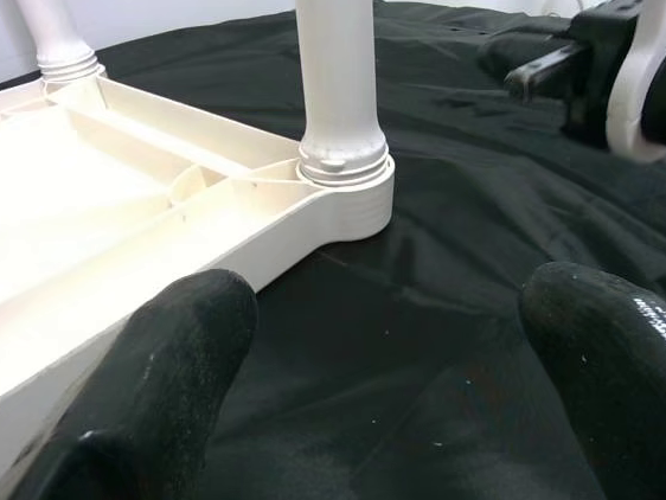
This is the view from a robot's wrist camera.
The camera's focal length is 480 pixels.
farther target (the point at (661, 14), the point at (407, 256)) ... point at (407, 256)
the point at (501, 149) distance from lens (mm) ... 345
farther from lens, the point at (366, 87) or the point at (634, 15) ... point at (366, 87)
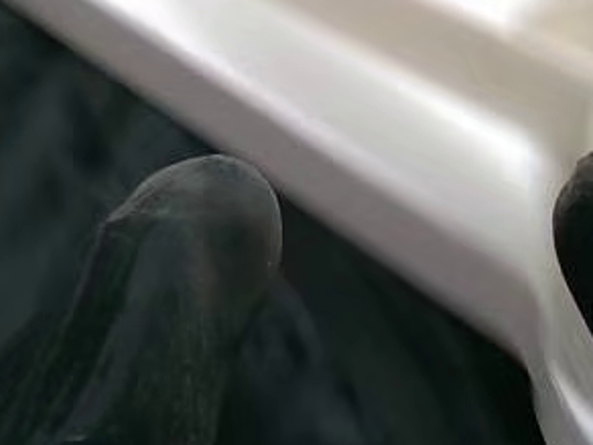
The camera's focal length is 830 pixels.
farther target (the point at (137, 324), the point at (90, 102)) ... point at (90, 102)
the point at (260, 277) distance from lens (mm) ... 100
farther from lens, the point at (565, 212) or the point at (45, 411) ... point at (565, 212)
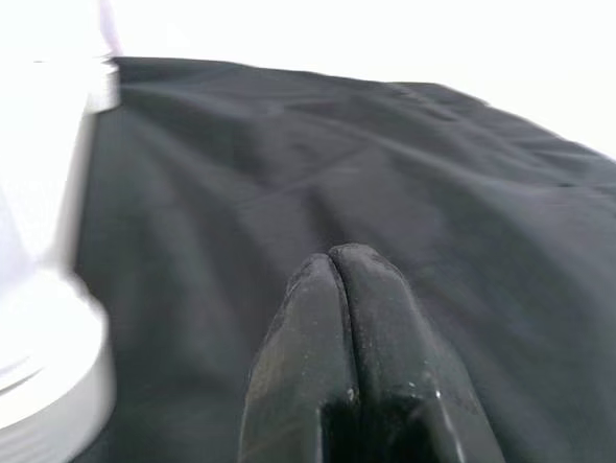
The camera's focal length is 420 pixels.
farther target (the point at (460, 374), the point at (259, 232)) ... point at (259, 232)
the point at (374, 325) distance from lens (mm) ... 64
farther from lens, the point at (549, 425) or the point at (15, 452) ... point at (549, 425)
